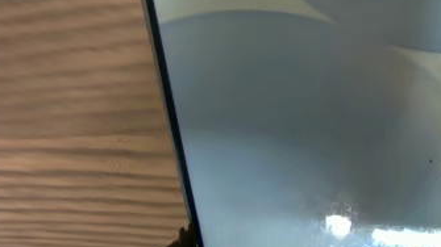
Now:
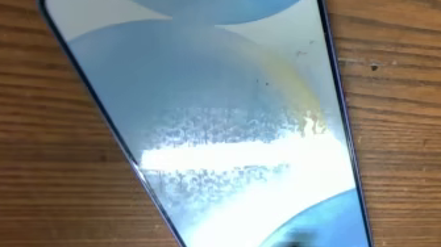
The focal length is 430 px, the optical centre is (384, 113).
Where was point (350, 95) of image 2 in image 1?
out of view
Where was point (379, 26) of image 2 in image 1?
out of view
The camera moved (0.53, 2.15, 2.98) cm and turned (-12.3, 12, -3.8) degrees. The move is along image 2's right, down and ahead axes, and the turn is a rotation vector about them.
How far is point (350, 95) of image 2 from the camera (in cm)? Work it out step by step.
Match in image 1: out of view, so can't triangulate
Depth by eye ≈ 16.2 cm
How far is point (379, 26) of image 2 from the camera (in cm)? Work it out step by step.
Match in image 1: out of view, so can't triangulate
Depth by eye ≈ 14.9 cm
